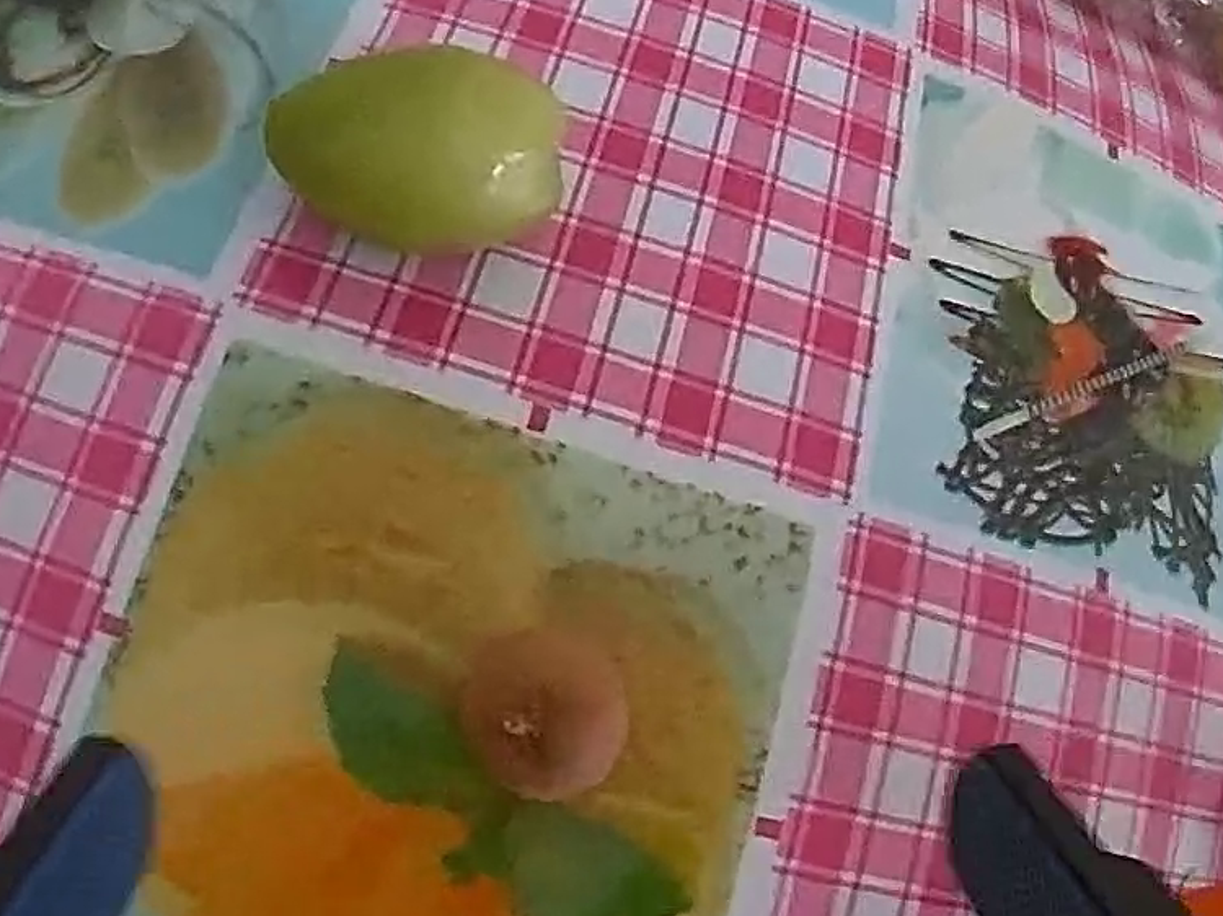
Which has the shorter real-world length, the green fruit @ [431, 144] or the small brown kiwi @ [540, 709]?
small brown kiwi
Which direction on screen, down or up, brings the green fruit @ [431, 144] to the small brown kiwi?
down
